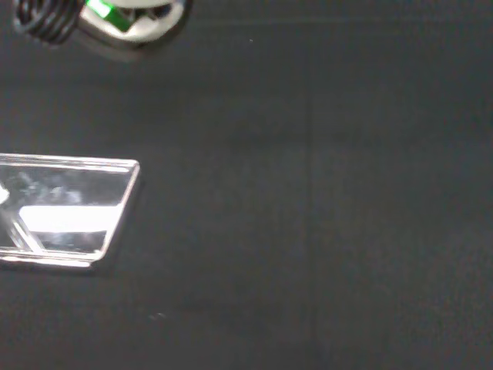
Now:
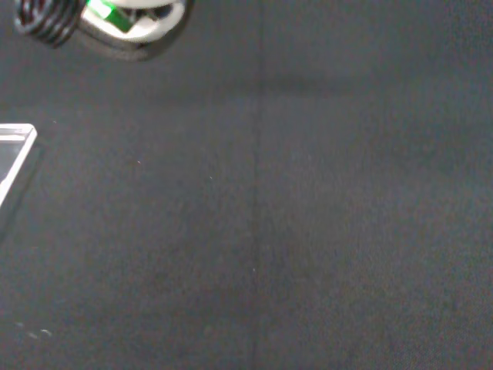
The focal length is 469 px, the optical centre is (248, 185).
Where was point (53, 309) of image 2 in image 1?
[165, 299]
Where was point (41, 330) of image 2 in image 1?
[158, 313]
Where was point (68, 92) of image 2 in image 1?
[157, 136]
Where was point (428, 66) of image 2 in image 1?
[440, 128]
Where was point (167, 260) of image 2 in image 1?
[246, 267]
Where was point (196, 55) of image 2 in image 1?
[257, 111]
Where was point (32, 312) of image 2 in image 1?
[150, 301]
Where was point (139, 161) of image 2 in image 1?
[218, 192]
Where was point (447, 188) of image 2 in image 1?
[455, 222]
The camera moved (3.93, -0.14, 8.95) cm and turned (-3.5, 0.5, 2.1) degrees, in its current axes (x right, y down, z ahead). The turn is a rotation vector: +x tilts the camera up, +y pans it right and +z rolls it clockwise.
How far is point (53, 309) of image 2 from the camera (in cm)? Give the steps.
Same point in image 1: (165, 299)
Lens distortion: small
Without the rotation = (165, 299) rotated by (3.5, -0.5, -2.1) degrees = (166, 272)
Disparity in x = 166 - 53 = 113 px
Pixels from centre = 166 - 248 = -82 px
Depth = (focal length · move right - pixels from centre · move ahead) / disparity = (469 · 3.93 - (-82) · 8.95) / 113 = (1843.17 - (-733.9)) / 113 = 2577.07 / 113 = 22.8 cm
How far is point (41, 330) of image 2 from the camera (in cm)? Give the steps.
Same point in image 1: (158, 313)
Lens distortion: small
Without the rotation = (158, 313) rotated by (3.5, -0.5, -2.1) degrees = (159, 286)
Disparity in x = 159 - 41 = 118 px
Pixels from centre = 159 - 248 = -89 px
Depth = (focal length · move right - pixels from centre · move ahead) / disparity = (469 · 3.93 - (-89) · 8.95) / 118 = (1843.17 - (-796.55)) / 118 = 2639.72 / 118 = 22.4 cm
